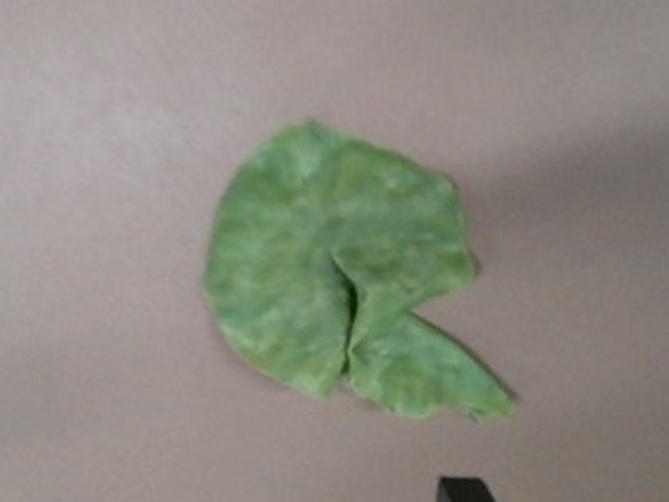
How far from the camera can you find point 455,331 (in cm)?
38.0

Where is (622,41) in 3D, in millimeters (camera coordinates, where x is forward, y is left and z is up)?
(356, -107, 79)

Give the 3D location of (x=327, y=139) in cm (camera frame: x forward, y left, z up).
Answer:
(36.3, 0.3, 4.4)

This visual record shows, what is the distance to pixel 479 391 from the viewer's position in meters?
0.379

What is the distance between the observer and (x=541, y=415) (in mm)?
386

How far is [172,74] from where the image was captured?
0.362 metres

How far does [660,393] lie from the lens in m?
0.383

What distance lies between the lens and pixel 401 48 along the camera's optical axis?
358 millimetres

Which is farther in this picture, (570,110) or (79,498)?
(79,498)

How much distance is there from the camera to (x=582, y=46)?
35.6cm

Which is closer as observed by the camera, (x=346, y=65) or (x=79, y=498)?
(x=346, y=65)

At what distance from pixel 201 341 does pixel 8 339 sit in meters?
0.084

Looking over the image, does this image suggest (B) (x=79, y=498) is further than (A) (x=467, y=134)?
Yes

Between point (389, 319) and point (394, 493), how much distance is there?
2.97 inches

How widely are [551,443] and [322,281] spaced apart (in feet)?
0.369

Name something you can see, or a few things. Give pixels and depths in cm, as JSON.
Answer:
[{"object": "lettuce", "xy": [339, 274], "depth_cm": 37.0}]

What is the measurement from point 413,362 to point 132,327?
116 millimetres

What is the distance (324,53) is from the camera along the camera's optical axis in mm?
359
